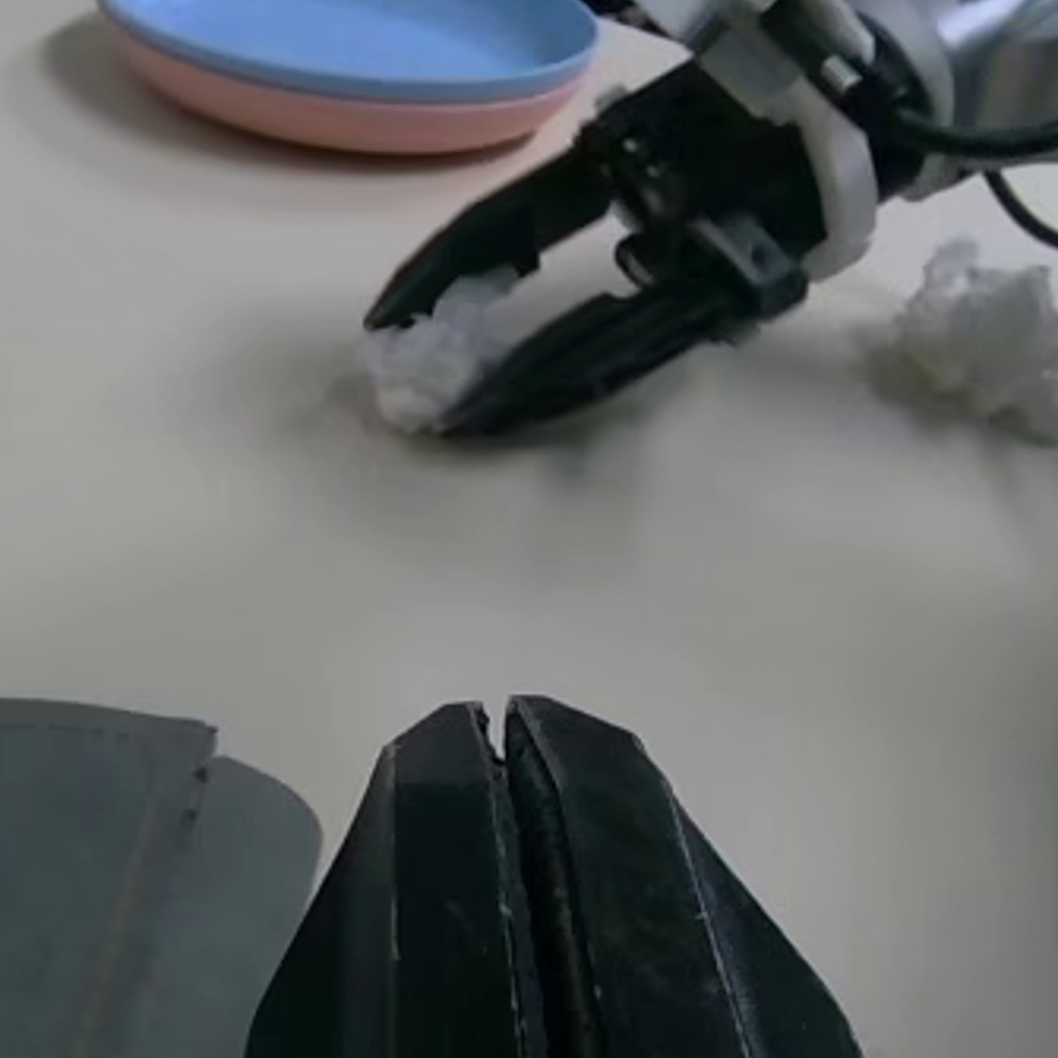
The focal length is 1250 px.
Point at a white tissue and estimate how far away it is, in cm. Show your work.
Location: (983, 345)
Opposite edges: (964, 410), (1010, 272)
Size in the image = sqrt((1010 - 964)^2 + (410 - 272)^2) = 145 px
Physical size ≈ 4.2 cm
Distance = focal length * physical size / size in the image = 1250 * 4.2 / 145 = 36.2 cm
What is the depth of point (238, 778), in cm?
18.2
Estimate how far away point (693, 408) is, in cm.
33.5
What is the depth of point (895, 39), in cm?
28.7
